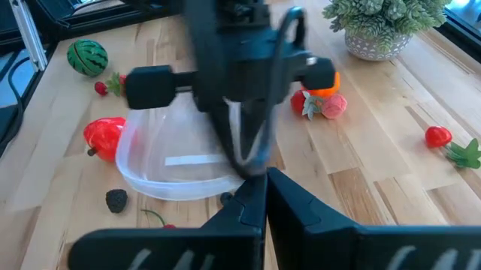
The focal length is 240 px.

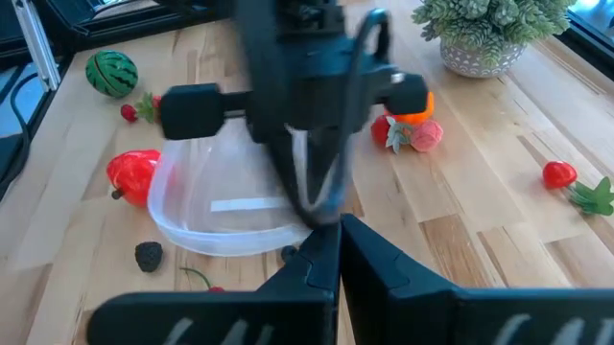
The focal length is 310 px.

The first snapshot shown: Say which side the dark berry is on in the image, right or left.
left

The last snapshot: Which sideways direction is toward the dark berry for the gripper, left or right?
left

